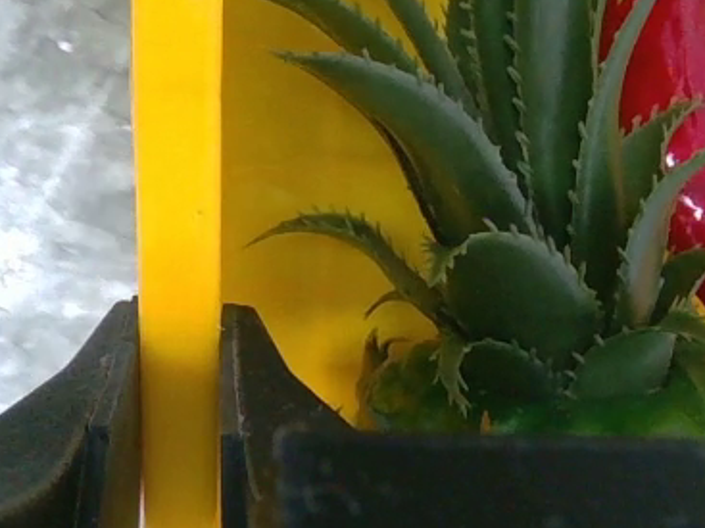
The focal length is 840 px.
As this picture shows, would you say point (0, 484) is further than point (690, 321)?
No

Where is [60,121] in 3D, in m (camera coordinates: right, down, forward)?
(-0.067, -0.033, 0.182)

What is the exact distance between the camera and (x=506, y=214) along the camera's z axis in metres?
0.132

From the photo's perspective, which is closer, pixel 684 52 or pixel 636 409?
pixel 636 409

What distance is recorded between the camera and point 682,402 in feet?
0.474

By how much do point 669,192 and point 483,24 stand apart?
4.0 cm

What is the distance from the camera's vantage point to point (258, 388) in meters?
0.100

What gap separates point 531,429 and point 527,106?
51 millimetres

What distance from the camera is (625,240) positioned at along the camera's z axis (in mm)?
138

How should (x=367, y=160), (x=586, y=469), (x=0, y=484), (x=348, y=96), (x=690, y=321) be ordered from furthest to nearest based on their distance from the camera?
1. (x=367, y=160)
2. (x=690, y=321)
3. (x=348, y=96)
4. (x=0, y=484)
5. (x=586, y=469)

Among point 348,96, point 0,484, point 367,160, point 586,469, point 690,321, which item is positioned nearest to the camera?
point 586,469

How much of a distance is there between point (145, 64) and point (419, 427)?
7.7cm

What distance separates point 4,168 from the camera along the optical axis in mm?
183

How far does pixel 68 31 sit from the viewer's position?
0.176 m

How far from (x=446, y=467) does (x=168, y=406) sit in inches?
3.70

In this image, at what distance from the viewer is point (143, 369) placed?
0.395 ft

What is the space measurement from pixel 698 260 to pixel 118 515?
112 mm

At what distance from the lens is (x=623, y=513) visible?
0.035m

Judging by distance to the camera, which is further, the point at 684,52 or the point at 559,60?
the point at 684,52

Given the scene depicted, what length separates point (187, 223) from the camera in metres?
0.115

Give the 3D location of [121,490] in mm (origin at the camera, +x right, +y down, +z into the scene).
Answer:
(-27, 27, 96)

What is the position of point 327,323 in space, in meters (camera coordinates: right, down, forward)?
(-0.006, 0.013, 0.187)

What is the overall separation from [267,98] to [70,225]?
0.202ft
